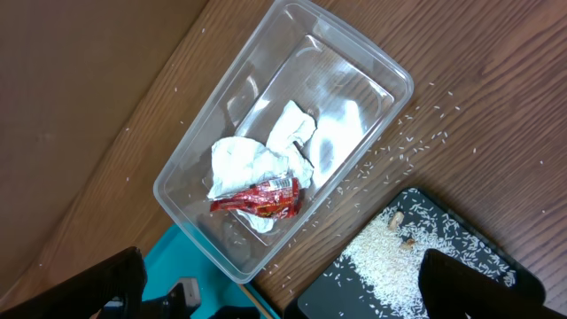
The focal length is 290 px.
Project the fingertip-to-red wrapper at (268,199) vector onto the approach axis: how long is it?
Around 0.280 metres

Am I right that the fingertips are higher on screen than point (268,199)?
No

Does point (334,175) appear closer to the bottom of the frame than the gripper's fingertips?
No

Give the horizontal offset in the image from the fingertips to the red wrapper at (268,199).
0.019 metres to the left

